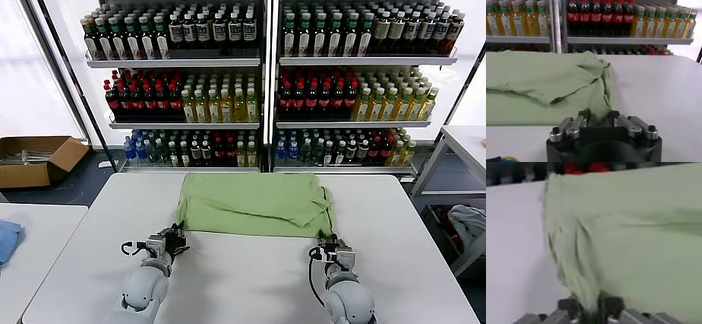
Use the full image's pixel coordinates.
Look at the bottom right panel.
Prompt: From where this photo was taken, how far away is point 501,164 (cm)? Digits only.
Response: 118

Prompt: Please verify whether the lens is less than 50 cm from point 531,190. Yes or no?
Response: yes

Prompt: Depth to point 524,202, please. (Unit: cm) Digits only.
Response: 39

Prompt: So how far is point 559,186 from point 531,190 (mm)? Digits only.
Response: 48

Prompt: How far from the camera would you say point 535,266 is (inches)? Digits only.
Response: 11

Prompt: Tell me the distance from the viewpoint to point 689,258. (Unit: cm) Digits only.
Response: 28

